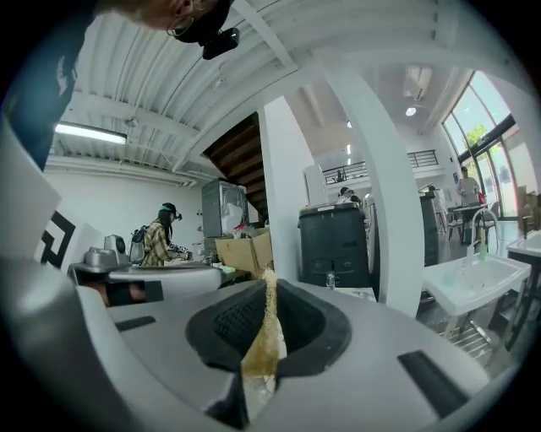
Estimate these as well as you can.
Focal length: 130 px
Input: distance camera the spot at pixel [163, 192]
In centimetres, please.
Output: Approx. 253.1 centimetres.
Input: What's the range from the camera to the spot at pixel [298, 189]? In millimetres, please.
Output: Approx. 1755 millimetres.
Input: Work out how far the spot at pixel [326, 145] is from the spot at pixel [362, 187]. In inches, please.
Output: Approx. 90.8 inches.
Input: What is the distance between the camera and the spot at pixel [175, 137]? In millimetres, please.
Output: Approx. 1663 millimetres.
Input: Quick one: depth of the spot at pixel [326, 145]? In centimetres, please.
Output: Approx. 448.5 centimetres.
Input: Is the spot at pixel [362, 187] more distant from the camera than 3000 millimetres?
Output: Yep.
